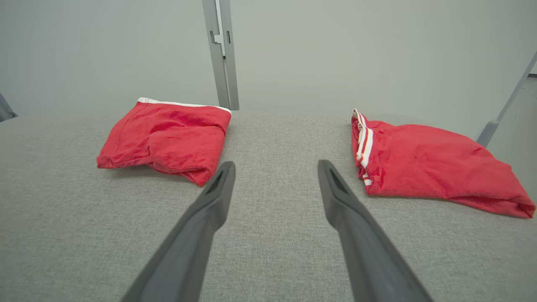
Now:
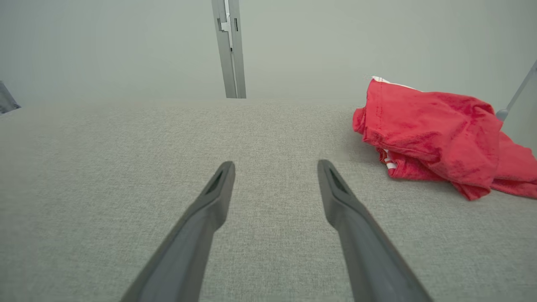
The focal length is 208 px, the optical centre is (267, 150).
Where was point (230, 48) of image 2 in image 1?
[223, 56]
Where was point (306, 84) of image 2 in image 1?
[298, 95]
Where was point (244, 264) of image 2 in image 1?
[214, 284]
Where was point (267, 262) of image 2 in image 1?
[237, 282]
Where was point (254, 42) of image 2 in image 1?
[246, 53]
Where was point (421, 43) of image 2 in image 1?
[410, 55]
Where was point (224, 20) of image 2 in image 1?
[217, 32]
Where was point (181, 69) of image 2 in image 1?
[175, 80]
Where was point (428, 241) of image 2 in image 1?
hidden
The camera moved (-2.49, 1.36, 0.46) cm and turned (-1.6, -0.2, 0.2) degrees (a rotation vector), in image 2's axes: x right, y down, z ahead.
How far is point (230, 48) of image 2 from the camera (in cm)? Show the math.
Match in image 1: (223, 56)
Lens distortion: small
Without the rotation = (223, 56) rotated by (1.6, 0.2, -0.2) degrees = (223, 49)
Parallax in x = 223 - 230 = -7 px, too small to triangulate
Depth ≈ 67.9 cm
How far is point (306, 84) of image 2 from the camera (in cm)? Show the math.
Match in image 1: (298, 95)
Lens distortion: small
Without the rotation = (298, 95) rotated by (1.6, 0.2, -0.2) degrees = (299, 89)
Parallax in x = 299 - 306 = -7 px, too small to triangulate
Depth ≈ 72.4 cm
